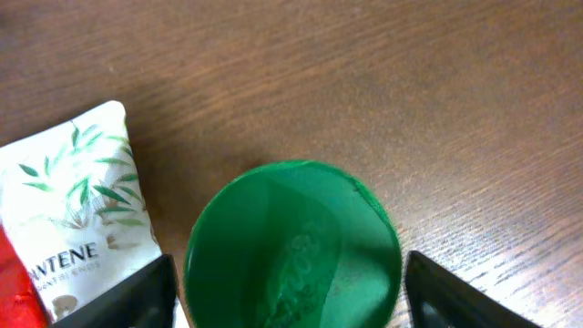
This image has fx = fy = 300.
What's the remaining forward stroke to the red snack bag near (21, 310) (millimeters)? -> 23 mm in the pointing direction.
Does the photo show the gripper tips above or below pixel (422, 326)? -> In the photo, the gripper tips are above pixel (422, 326).
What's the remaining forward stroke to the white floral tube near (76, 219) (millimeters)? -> 30 mm in the pointing direction.
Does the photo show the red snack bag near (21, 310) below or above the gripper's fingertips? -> In the photo, the red snack bag near (21, 310) is below the gripper's fingertips.
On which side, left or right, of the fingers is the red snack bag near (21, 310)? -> Going by the photo, left.
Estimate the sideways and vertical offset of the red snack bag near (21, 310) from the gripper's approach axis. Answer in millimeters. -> The gripper should go 127 mm to the left and 50 mm down.
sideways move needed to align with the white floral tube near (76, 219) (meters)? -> Looks like 0.091 m to the left.
